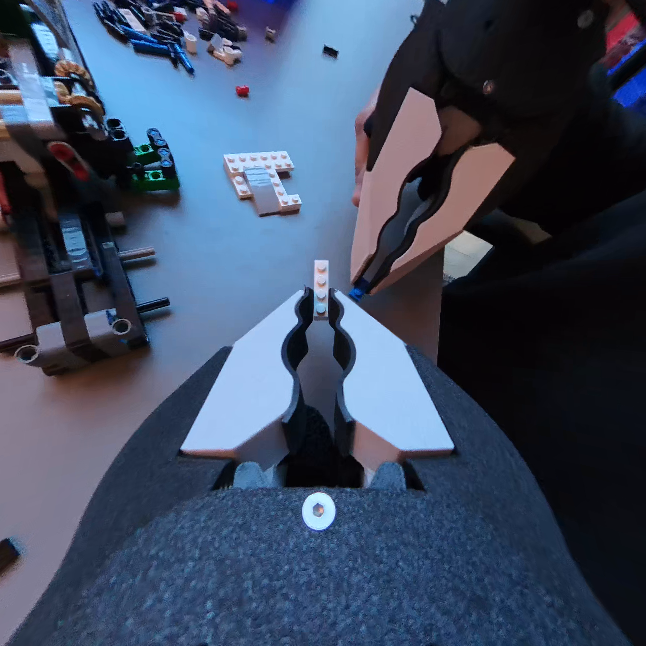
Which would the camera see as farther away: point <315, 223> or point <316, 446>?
It would be point <315, 223>.
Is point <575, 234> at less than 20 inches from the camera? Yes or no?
yes
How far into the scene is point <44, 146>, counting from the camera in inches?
It's roughly 4.7 inches from the lens.
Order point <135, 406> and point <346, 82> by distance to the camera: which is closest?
I'd say point <135, 406>.
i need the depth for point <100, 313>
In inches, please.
Looks like 4.6 inches.
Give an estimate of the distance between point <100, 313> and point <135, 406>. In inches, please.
Roughly 1.8 inches in a straight line.
